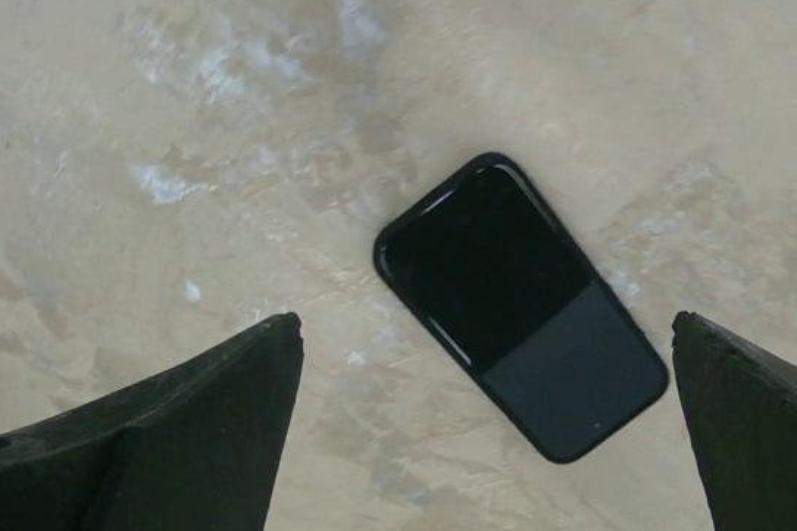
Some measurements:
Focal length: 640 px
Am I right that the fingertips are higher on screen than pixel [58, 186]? no
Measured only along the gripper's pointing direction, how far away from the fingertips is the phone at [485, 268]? about 10.5 cm
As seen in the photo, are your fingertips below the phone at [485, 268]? yes
